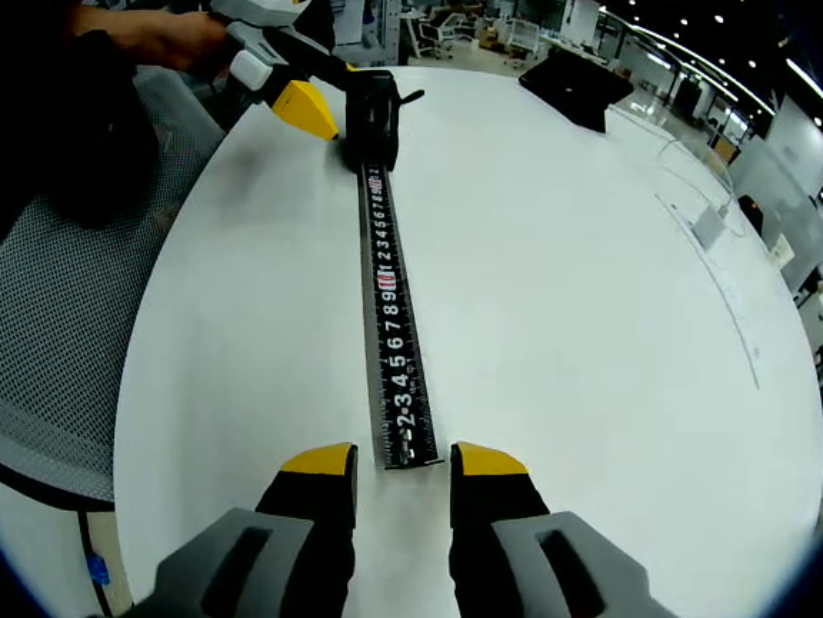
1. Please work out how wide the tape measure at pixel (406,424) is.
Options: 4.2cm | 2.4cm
2.4cm
